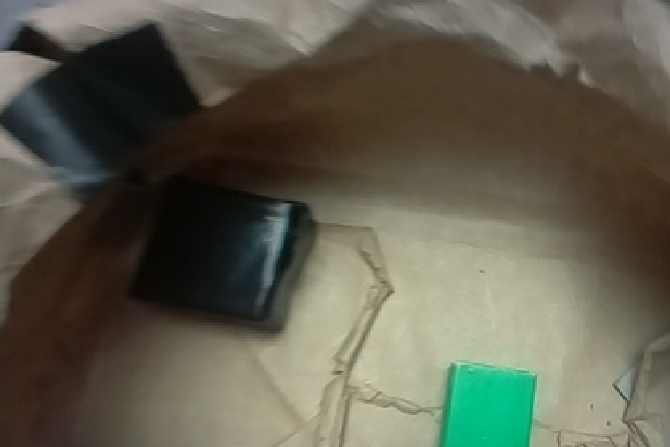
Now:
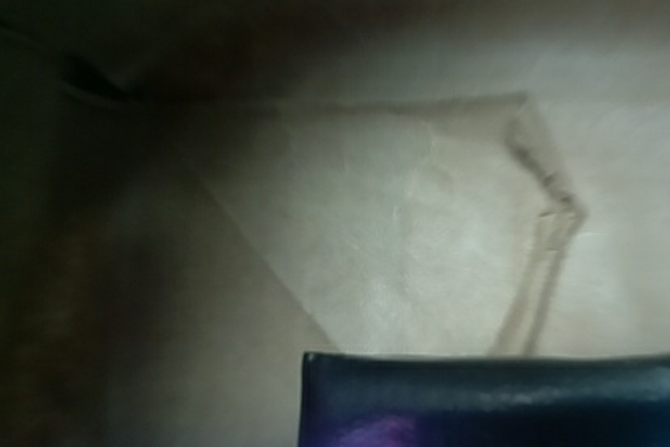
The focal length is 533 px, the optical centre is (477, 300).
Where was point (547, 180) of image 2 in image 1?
[375, 270]
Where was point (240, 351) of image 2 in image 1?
[187, 344]
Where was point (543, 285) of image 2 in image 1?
[368, 324]
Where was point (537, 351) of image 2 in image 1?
[358, 357]
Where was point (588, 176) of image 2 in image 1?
[398, 271]
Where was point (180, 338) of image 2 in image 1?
[149, 333]
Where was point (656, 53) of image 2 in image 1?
[440, 215]
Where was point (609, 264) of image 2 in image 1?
[403, 317]
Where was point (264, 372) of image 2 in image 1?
[201, 357]
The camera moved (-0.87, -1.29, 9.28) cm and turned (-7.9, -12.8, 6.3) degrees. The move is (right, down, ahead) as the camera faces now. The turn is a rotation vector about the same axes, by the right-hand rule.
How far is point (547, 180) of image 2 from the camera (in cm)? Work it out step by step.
Match in image 1: (375, 270)
Lens distortion: small
Corrected for the turn = (375, 270) rotated by (7.9, 12.8, -6.3) degrees = (488, 201)
Shift in x = 488 - 547 = -59 px
Pixels from centre = 488 - 477 = 11 px
Depth = (focal length * move right - pixels from centre * move ahead) / shift = (533 * (-0.87) - 11 * 9.28) / (-59) = (-463.71 - 102.08) / (-59) = -565.79 / (-59) = 9.6 cm
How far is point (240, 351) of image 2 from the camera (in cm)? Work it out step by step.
Match in image 1: (187, 344)
Lens distortion: small
Corrected for the turn = (187, 344) rotated by (7.9, 12.8, -6.3) degrees = (330, 292)
Shift in x = 330 - 240 = 90 px
Pixels from centre = 330 - 477 = -147 px
Depth = (focal length * move right - pixels from centre * move ahead) / shift = (533 * (-0.87) - (-147) * 9.28) / 90 = (-463.71 - (-1364.16)) / 90 = 900.45 / 90 = 10.0 cm
